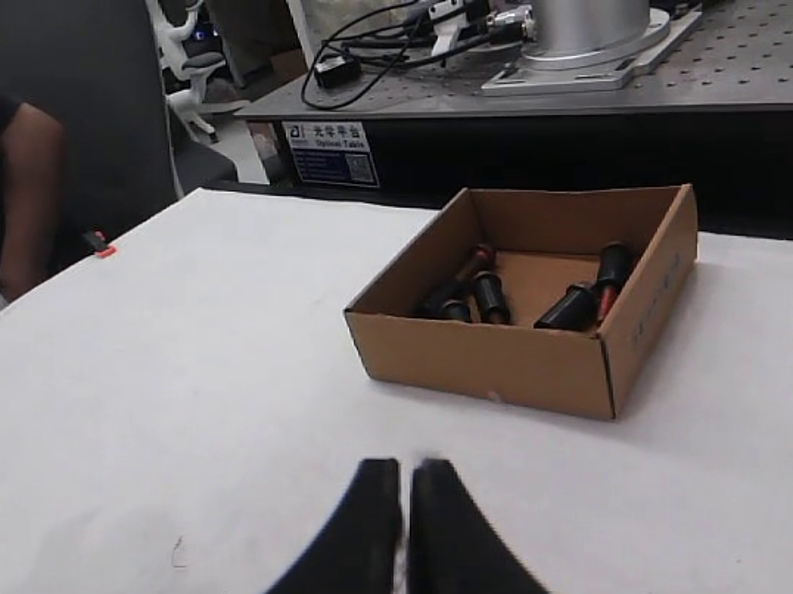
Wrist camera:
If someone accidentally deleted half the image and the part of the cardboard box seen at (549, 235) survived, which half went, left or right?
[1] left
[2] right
1
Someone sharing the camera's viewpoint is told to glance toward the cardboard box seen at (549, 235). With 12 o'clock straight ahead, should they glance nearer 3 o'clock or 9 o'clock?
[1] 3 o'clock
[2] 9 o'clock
1
